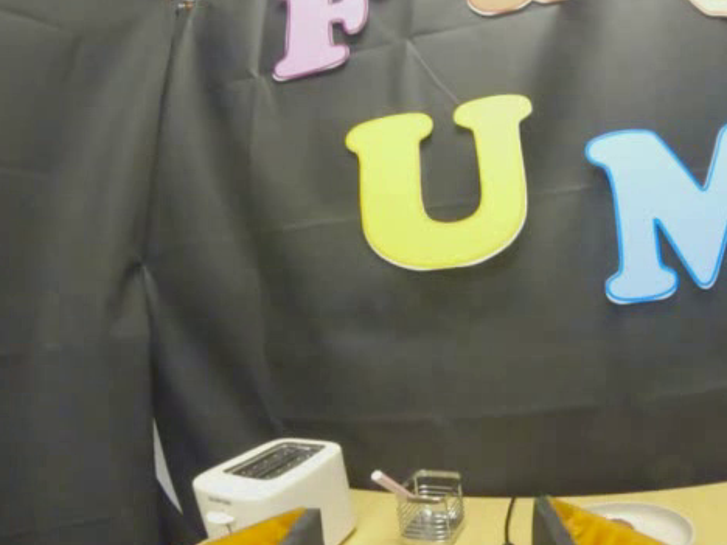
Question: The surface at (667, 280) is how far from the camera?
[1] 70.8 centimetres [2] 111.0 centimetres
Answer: [1]

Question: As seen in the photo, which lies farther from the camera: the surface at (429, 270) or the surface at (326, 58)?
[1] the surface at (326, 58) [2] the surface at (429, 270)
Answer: [1]

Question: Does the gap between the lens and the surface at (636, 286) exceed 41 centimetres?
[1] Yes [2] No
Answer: [1]

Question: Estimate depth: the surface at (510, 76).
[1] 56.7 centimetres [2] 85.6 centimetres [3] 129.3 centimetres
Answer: [2]

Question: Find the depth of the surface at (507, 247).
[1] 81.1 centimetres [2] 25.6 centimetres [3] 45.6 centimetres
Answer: [1]

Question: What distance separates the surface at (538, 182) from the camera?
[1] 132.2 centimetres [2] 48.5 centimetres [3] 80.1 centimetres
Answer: [3]

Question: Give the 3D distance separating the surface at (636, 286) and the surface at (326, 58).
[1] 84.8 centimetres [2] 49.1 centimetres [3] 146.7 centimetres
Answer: [1]

